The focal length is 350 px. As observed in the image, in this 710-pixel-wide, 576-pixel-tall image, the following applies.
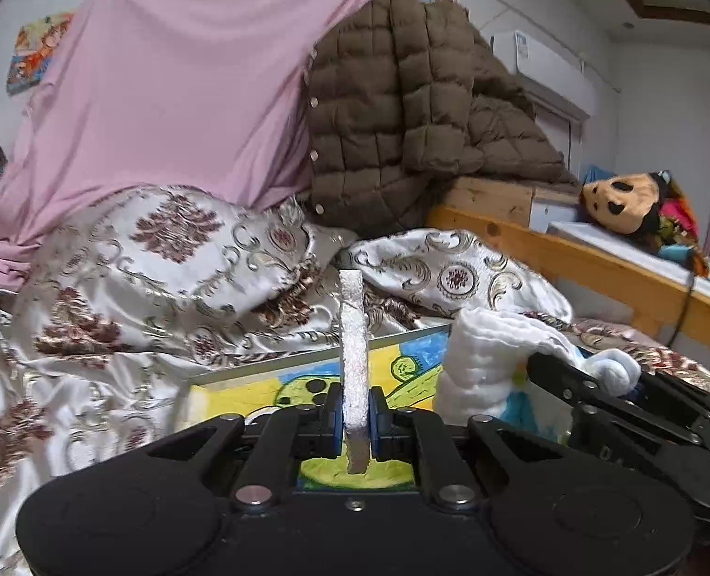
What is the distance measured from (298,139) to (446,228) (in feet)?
2.01

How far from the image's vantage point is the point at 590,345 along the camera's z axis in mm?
333

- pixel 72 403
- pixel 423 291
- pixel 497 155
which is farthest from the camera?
pixel 497 155

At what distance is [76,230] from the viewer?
531 millimetres

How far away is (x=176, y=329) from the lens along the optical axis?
19.07 inches

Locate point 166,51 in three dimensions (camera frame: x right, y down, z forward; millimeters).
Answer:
(-552, -708, 727)

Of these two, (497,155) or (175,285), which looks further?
(497,155)

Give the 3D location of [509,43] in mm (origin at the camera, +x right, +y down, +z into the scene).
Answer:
(706, -1153, 1190)

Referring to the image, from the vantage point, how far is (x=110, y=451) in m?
0.29

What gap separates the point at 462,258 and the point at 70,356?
0.65 m

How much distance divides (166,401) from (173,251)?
278 mm

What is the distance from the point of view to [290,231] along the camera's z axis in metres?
0.69

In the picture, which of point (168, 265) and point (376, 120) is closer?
point (168, 265)

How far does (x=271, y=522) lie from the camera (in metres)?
0.05

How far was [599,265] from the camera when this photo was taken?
41.6cm

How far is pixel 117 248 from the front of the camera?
0.51m

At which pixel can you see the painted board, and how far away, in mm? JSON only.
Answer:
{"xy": [259, 391], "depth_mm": 404}

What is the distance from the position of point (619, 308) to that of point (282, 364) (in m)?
0.48
